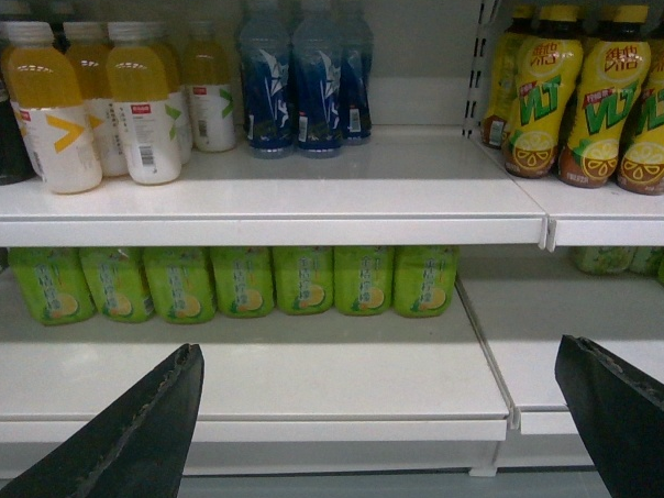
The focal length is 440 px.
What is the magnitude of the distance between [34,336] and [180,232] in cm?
40.9

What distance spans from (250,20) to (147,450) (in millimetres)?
630

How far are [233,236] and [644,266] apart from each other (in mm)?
780

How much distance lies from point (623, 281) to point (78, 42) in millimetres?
946

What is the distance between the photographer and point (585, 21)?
0.53m

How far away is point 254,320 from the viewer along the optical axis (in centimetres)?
72.6

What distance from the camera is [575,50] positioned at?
0.50m

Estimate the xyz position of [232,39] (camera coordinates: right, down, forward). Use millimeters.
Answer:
(-154, -326, 683)

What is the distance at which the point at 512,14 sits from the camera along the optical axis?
2.071 ft

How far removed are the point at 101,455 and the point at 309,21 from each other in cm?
63.0

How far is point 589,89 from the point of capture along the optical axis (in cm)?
50.9

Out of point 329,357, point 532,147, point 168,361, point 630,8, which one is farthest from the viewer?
point 329,357

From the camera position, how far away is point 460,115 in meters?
0.77

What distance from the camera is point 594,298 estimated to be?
2.522ft

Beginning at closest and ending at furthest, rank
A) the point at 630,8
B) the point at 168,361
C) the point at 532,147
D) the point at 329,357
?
the point at 168,361 < the point at 630,8 < the point at 532,147 < the point at 329,357

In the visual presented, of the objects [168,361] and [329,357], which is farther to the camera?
[329,357]

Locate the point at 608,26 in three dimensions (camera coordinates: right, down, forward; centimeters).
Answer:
(31.5, -25.4, 49.7)

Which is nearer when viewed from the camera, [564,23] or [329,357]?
[564,23]

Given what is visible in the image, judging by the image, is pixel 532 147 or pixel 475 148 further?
pixel 475 148

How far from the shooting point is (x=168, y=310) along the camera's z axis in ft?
2.30

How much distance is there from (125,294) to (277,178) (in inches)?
12.62

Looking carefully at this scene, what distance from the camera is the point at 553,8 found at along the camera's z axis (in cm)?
51.2

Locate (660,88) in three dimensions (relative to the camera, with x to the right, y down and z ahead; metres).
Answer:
(0.367, -0.180, 0.486)
